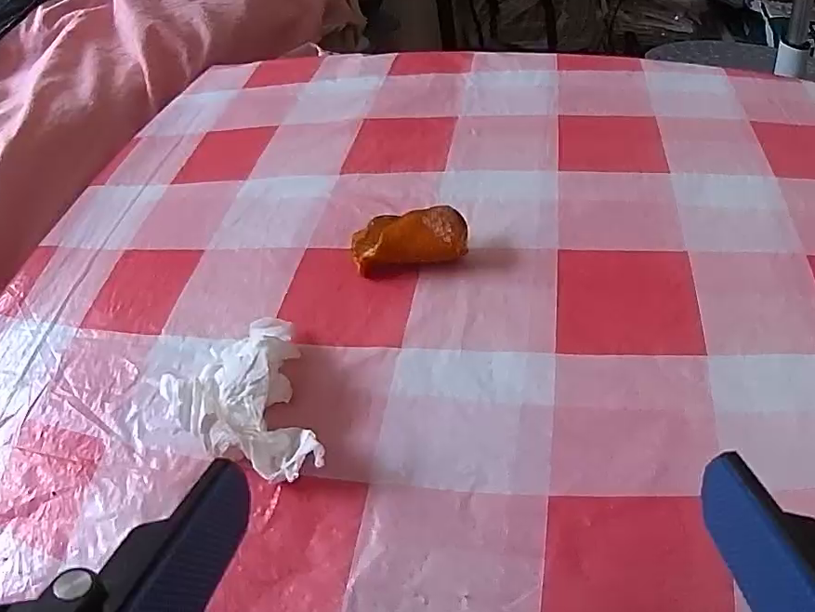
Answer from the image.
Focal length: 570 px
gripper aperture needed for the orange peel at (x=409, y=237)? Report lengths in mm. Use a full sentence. The orange peel at (x=409, y=237) is roughly 23 millimetres across.
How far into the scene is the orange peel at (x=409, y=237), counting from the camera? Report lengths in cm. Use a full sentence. The orange peel at (x=409, y=237) sits 22.4 centimetres from the camera.
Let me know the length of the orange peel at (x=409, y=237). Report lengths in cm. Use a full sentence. Based on the photo, the length of the orange peel at (x=409, y=237) is estimated at 4.9 centimetres.
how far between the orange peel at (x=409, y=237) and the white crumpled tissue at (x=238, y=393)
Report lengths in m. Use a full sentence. A string stretched from the orange peel at (x=409, y=237) to the white crumpled tissue at (x=238, y=393) would measure 0.090 metres.
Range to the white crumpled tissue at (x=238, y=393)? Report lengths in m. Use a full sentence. Relative to the camera, the white crumpled tissue at (x=238, y=393) sits at a depth of 0.176 metres.
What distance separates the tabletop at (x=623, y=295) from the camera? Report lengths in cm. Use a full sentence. The estimated depth of the tabletop at (x=623, y=295) from the camera is 21.5 centimetres.
